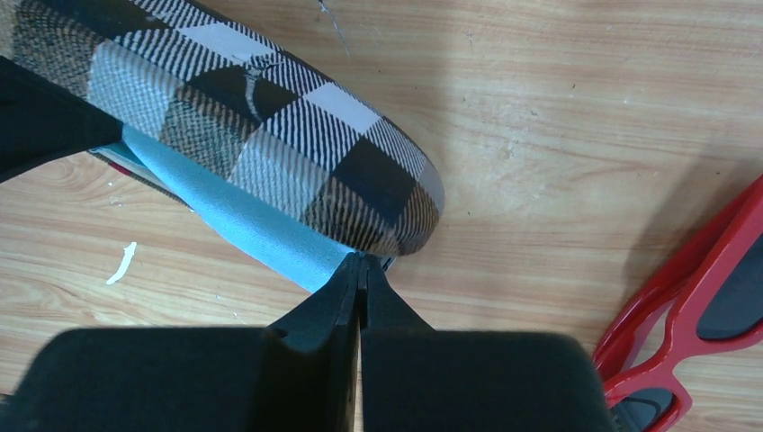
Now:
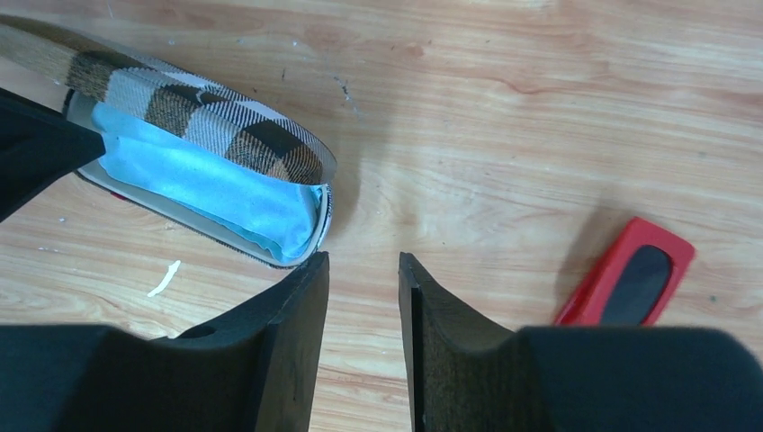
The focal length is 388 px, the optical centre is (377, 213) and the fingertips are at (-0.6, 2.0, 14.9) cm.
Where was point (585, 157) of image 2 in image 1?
[688, 81]
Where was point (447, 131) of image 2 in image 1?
[473, 52]
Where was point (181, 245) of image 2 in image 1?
[133, 223]
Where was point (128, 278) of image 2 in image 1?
[80, 263]
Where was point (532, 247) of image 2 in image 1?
[595, 215]
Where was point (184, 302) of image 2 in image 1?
[150, 290]
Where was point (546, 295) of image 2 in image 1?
[611, 279]
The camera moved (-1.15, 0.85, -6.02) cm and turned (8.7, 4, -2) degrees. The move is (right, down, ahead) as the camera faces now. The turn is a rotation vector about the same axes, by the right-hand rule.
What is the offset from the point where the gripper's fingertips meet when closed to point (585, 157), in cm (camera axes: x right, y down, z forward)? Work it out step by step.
Same point in image 1: (688, 81)
Lens distortion: small
Corrected for the turn = (688, 81) rotated by (-8.7, -4, 2) degrees = (639, 158)
Parallax in x = 639 − 585 = 54 px
Pixels from centre = 639 − 377 = 262 px
Depth = (focal length × move right − pixels from centre × move ahead) ÷ parallax = (388 × (-1.15) − 262 × (-6.02)) ÷ 54 = (-446.2 − (-1577.24)) ÷ 54 = 1131.04 ÷ 54 = 20.9 cm
Right of the camera = (x − centre x) × depth ÷ focal length = (585 − 377) × 20.9 ÷ 388 = 11.2 cm
Down from the camera = (y − centre y) × depth ÷ focal length = (157 − 213) × 20.9 ÷ 388 = -3.0 cm
Offset = (right, down, depth) − fingertips = (11.2, -3.0, 20.9) − (-0.6, 2.0, 14.9) = (11.8, -5.0, 6.0) cm
Would closing now pinch that exact spot? no
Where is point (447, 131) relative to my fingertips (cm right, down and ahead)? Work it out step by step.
Same point in image 1: (473, 52)
Lens distortion: small
Corrected for the turn = (473, 52) rotated by (-8.7, -4, 2) degrees = (445, 122)
Parallax in y = 122 − 131 = -9 px, too small to triangulate
Depth ≈ 20.8 cm
Right of the camera = (x − centre x) × depth ÷ focal length = (447 − 377) × 20.8 ÷ 388 = 3.8 cm
Down from the camera = (y − centre y) × depth ÷ focal length = (131 − 213) × 20.8 ÷ 388 = -4.4 cm
Offset = (right, down, depth) − fingertips = (3.8, -4.4, 20.8) − (-0.6, 2.0, 14.9) = (4.4, -6.4, 5.9) cm
Would closing now pinch that exact spot? no
